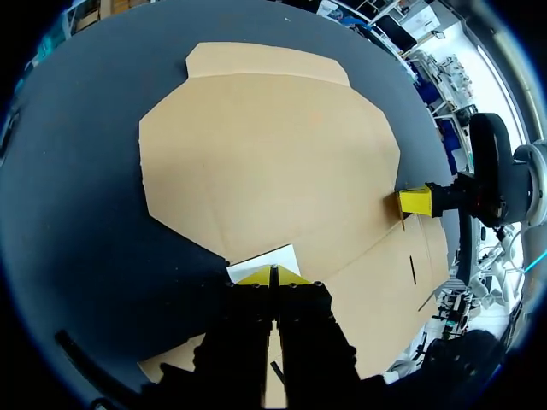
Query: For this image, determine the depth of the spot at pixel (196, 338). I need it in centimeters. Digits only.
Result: 8.1
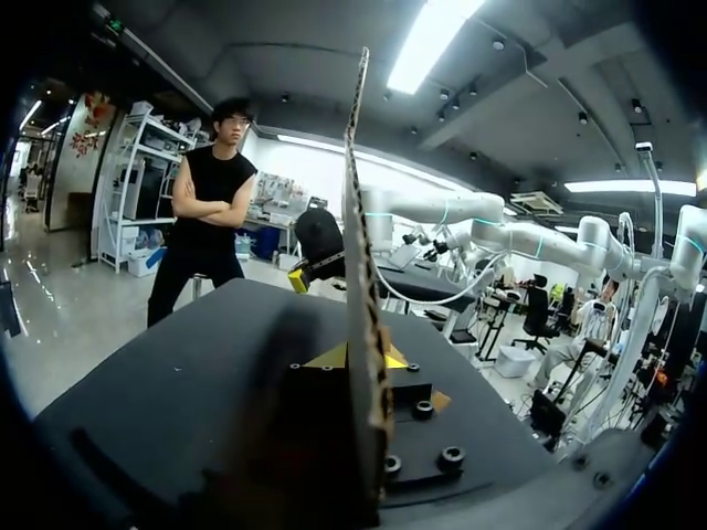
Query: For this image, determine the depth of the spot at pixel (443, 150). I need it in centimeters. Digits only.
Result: 445.2
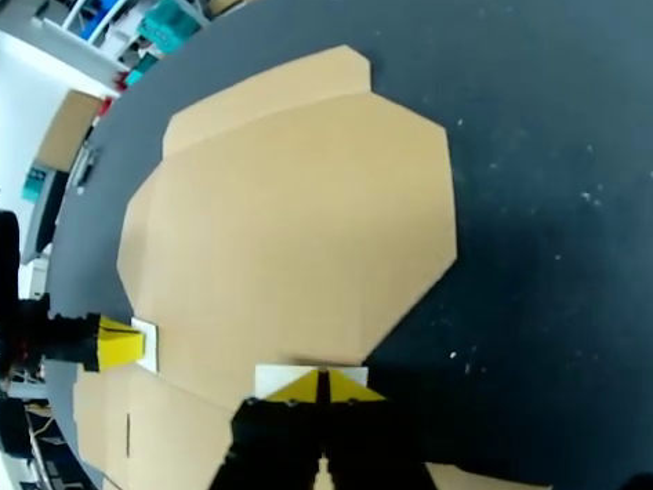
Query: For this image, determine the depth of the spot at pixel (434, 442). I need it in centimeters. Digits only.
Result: 8.8
